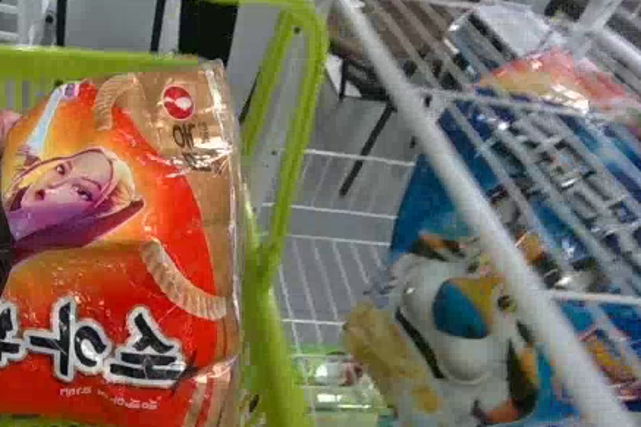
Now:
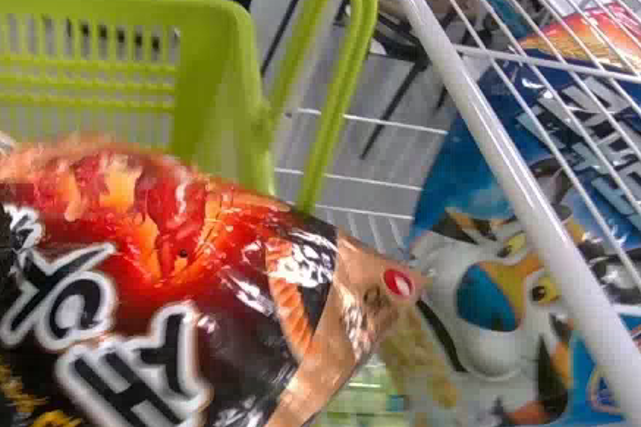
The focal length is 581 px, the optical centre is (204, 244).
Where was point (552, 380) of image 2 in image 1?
[520, 380]
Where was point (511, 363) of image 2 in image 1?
[484, 366]
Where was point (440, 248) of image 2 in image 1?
[416, 267]
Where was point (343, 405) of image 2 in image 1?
[337, 426]
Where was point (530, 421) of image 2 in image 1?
[504, 419]
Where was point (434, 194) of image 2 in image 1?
[408, 220]
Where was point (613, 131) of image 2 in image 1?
[557, 157]
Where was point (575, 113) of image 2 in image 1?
[525, 143]
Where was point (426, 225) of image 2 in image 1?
[403, 247]
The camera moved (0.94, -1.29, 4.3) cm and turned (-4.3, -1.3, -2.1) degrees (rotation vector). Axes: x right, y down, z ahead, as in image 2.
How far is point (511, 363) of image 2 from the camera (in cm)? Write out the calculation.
Same point in image 1: (484, 366)
Lens distortion: small
With the camera's turn undone = (484, 366) rotated by (4.3, 1.3, 2.1) degrees = (493, 333)
Disparity in y = 333 - 363 = -30 px
Pixels from centre = 333 - 244 = 89 px
Depth = (focal length * move down - pixels from centre * move ahead) / disparity = (581 * (-1.29) - 89 * 4.3) / (-30) = (-749.49 - 382.7) / (-30) = -1132.19 / (-30) = 37.7 cm
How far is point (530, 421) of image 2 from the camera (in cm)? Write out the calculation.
Same point in image 1: (504, 419)
Lens distortion: small
With the camera's turn undone = (504, 419) rotated by (4.3, 1.3, 2.1) degrees = (509, 385)
Disparity in y = 385 - 421 = -36 px
Pixels from centre = 385 - 244 = 141 px
Depth = (focal length * move down - pixels from centre * move ahead) / disparity = (581 * (-1.29) - 141 * 4.3) / (-36) = (-749.49 - 606.3) / (-36) = -1355.79 / (-36) = 37.7 cm
